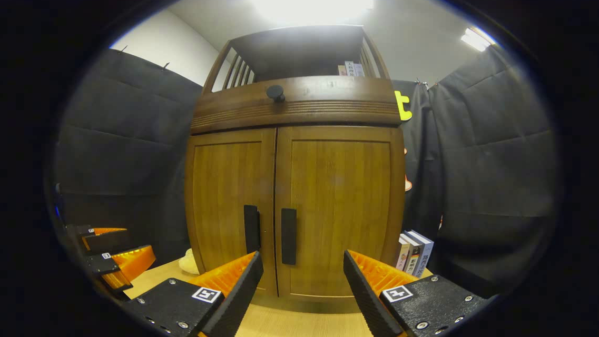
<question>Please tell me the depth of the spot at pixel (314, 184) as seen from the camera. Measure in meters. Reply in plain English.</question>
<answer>In this image, the depth of the spot at pixel (314, 184) is roughly 0.336 meters.</answer>
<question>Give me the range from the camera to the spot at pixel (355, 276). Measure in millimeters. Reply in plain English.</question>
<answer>In this image, the depth of the spot at pixel (355, 276) is roughly 97 millimeters.</answer>
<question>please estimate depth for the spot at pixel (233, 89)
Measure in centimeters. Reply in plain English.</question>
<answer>The camera sees the spot at pixel (233, 89) at a depth of 40.6 centimeters.</answer>
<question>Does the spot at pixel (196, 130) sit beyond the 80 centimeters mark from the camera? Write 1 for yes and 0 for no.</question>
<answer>0</answer>
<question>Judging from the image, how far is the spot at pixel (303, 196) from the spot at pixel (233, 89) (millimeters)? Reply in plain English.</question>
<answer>Measured point to point, the spot at pixel (303, 196) and the spot at pixel (233, 89) are 383 millimeters apart.</answer>
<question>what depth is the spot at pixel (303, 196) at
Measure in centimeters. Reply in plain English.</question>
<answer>From where the picture was taken, the spot at pixel (303, 196) is about 33.8 centimeters away.</answer>
